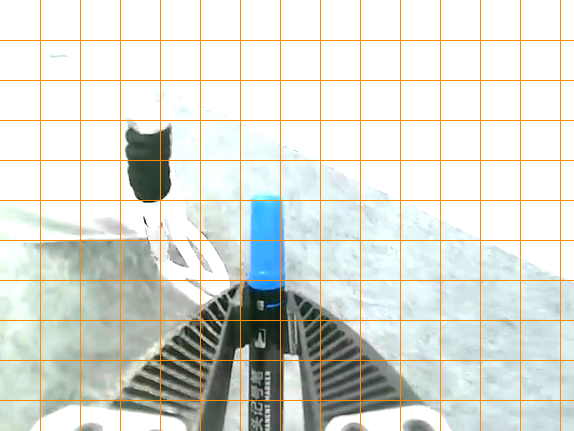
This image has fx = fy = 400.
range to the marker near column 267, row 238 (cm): 12.2
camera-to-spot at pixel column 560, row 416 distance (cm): 27.0
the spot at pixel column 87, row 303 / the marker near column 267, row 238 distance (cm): 21.3
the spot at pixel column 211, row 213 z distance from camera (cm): 35.3
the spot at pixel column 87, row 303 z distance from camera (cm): 27.8
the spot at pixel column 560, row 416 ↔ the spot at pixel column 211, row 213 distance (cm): 29.8
